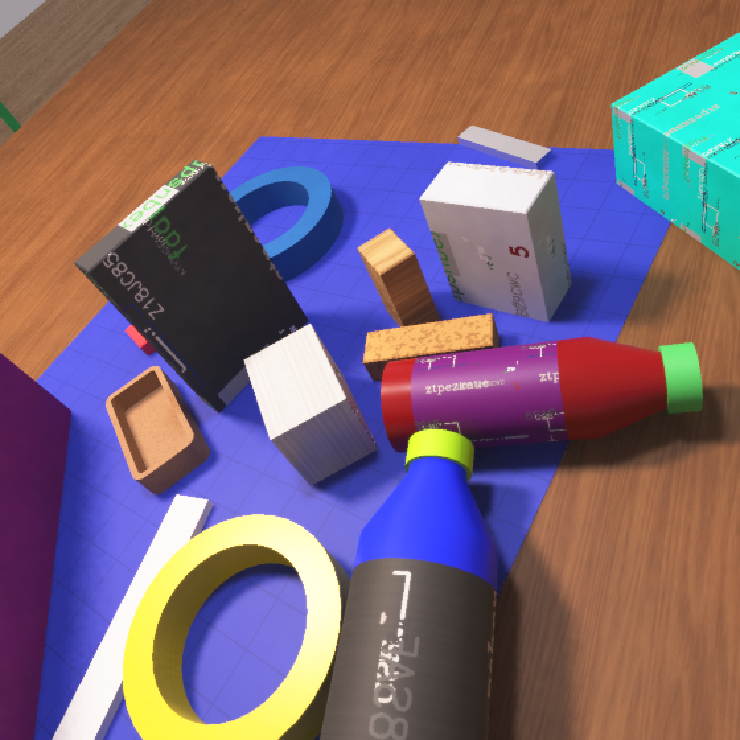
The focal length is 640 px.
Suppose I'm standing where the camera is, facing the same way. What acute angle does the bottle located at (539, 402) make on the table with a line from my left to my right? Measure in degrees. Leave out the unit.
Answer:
7
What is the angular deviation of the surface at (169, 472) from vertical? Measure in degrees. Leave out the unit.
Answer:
0
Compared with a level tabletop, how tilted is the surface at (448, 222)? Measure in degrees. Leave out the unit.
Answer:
90
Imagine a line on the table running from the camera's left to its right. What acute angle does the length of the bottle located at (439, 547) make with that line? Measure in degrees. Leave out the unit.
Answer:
79
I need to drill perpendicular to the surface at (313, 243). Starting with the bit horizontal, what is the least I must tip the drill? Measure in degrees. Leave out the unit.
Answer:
0
